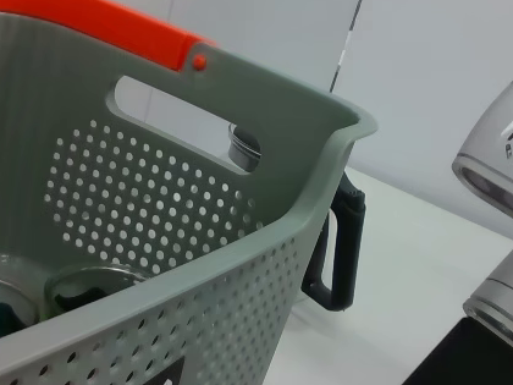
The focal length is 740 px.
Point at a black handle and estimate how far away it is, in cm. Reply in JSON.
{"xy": [349, 208], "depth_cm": 53.1}
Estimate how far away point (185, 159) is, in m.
0.45
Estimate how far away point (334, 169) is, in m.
0.32
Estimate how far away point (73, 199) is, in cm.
48.7
